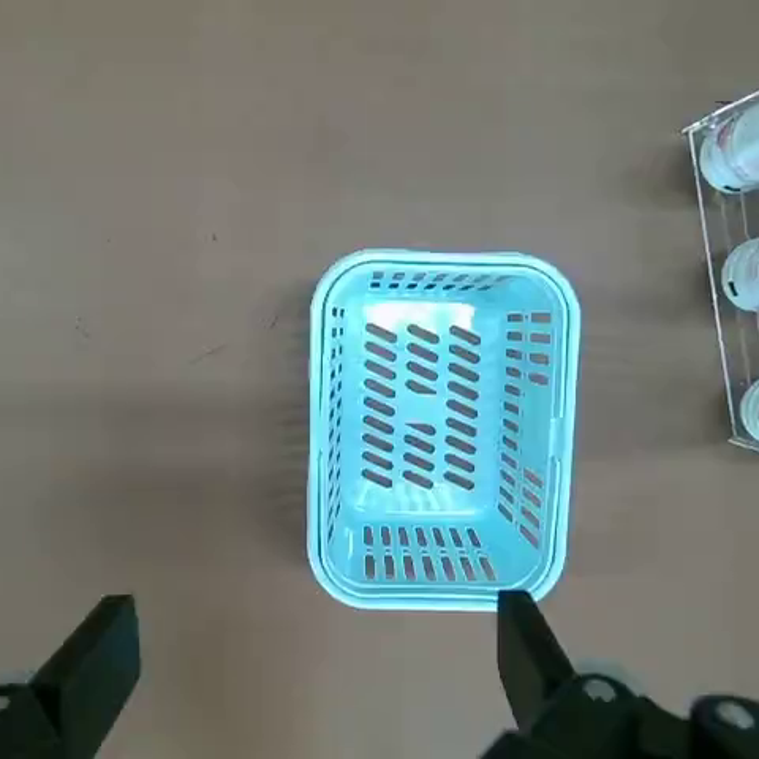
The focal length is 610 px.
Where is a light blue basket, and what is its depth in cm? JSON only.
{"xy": [443, 429], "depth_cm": 61.0}
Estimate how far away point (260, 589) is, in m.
0.624
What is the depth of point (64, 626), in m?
0.624
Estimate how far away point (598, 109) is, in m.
0.589
